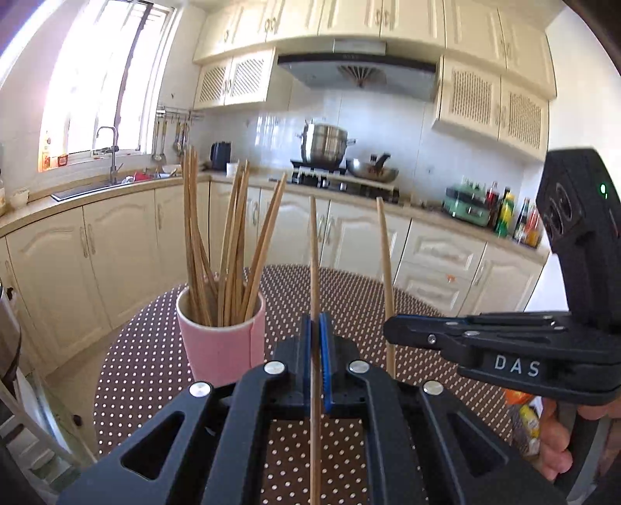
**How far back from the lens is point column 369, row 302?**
1.4 ft

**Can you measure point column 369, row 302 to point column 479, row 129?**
3.9 ft

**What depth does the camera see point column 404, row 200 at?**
4.1 ft

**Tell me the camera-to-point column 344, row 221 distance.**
3.7 ft

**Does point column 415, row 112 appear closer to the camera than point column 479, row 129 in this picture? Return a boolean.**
false

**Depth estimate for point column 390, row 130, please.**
4.4 ft

